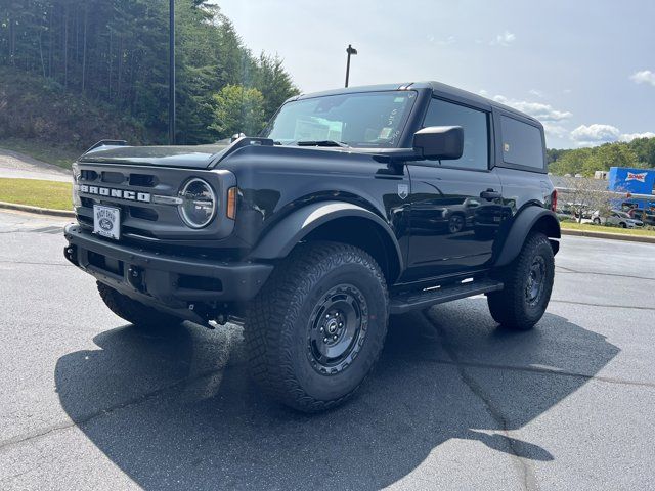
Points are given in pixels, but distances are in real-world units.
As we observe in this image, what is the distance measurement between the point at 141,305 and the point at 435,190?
2320 mm

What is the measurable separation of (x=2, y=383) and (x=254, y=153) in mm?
2027

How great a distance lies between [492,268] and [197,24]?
48.4 m

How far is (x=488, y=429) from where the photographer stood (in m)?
2.82

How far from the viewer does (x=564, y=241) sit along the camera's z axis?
43.4 feet

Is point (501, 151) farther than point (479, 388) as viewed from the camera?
Yes

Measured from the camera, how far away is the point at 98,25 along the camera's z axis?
42188 mm

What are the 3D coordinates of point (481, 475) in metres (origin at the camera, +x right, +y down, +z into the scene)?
(0.72, 1.08, 2.36)

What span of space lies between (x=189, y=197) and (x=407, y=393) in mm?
1832

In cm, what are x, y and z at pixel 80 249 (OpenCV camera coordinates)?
(-150, 2, 306)

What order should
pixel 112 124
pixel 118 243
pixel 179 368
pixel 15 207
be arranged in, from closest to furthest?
1. pixel 118 243
2. pixel 179 368
3. pixel 15 207
4. pixel 112 124

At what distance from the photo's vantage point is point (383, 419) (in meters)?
2.84

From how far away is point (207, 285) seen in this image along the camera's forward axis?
244 cm

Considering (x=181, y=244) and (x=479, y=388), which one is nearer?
(x=181, y=244)

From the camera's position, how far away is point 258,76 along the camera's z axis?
4538 centimetres

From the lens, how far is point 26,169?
24734 millimetres

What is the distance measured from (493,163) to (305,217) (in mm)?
2426

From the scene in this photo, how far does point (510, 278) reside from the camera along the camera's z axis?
452cm

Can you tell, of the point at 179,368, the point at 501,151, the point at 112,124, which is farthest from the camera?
the point at 112,124

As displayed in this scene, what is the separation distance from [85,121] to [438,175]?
124 ft

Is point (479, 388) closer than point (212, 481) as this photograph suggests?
No

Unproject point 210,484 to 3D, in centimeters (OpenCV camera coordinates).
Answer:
(-50, 101, 213)

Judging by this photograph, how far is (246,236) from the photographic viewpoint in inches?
96.7
